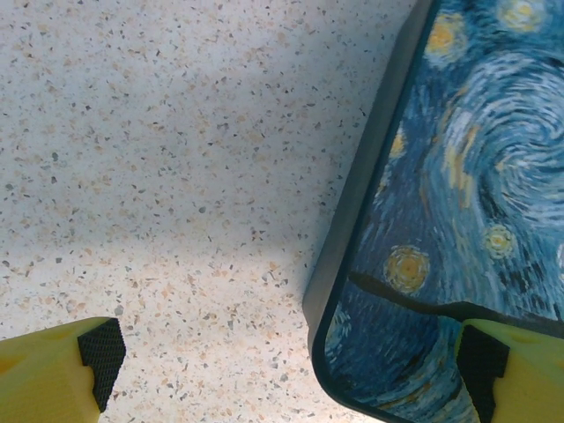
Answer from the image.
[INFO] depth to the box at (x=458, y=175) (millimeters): 95
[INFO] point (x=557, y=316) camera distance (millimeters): 92
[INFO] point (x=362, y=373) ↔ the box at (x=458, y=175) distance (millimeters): 60
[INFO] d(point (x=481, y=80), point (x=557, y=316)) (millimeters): 69
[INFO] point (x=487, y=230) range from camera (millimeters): 94
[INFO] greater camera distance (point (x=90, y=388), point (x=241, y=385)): point (x=241, y=385)
